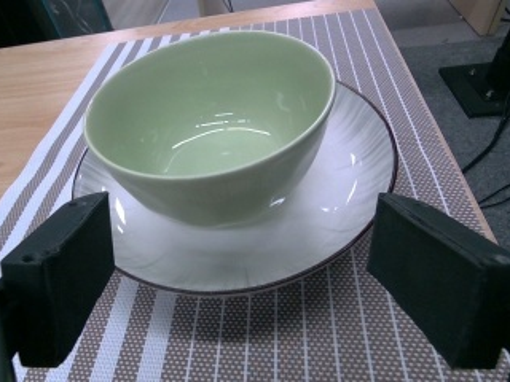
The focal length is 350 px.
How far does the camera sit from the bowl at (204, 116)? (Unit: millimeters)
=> 229 mm from the camera.
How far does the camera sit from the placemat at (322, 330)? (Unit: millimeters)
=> 155 mm from the camera.
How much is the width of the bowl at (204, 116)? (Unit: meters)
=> Close to 0.111 m.
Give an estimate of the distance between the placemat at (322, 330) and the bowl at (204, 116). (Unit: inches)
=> About 5.7 in, straight-line.
